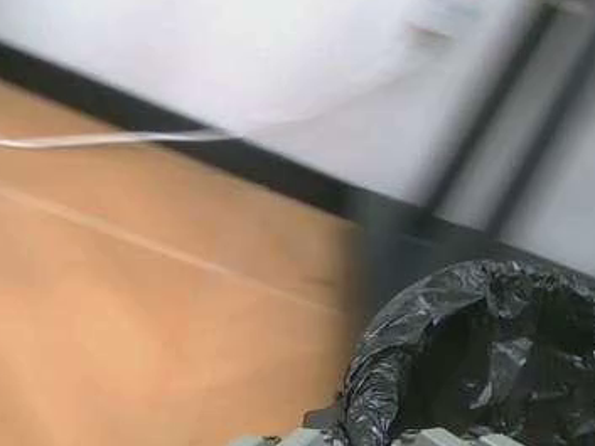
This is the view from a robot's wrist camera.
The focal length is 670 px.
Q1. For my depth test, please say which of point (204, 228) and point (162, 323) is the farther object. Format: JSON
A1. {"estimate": "point (204, 228)"}

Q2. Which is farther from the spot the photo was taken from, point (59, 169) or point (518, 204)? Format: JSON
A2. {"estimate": "point (59, 169)"}

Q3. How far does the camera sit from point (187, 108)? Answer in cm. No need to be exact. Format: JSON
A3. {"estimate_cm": 97}

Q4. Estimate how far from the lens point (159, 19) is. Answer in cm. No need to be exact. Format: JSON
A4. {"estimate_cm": 91}

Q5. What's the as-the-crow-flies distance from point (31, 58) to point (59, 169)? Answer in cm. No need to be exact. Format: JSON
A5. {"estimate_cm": 19}

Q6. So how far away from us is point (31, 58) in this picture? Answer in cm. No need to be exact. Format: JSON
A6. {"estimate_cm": 95}

